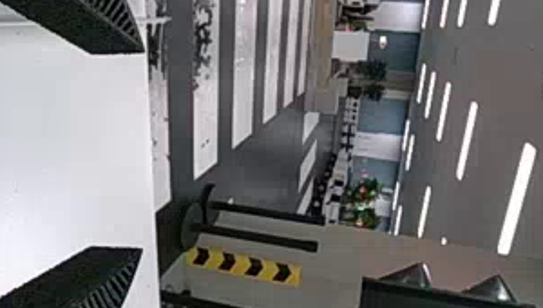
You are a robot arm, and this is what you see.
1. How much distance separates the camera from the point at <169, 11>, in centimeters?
roughly 208.0 cm
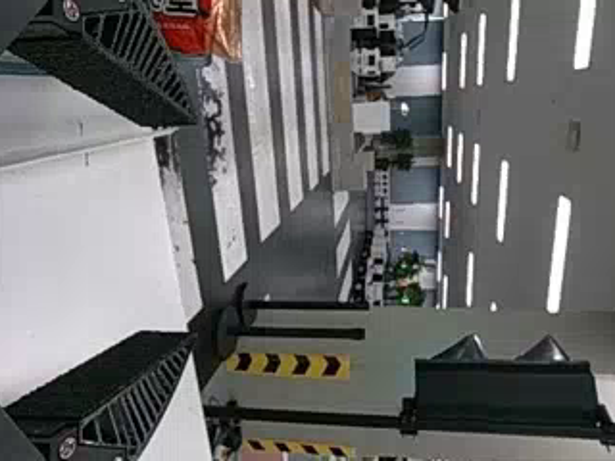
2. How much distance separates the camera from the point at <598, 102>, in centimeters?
roughly 313.2 cm
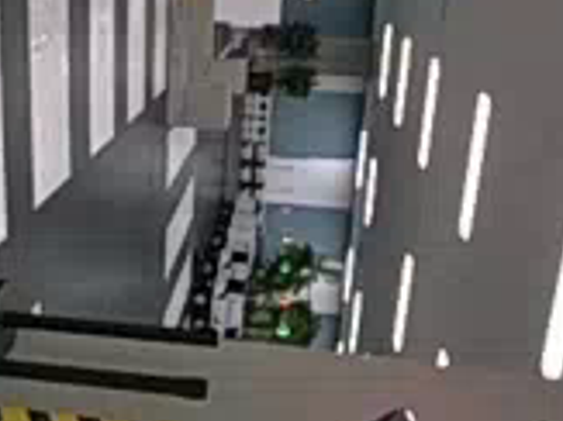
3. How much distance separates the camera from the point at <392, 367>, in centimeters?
roughly 319.6 cm
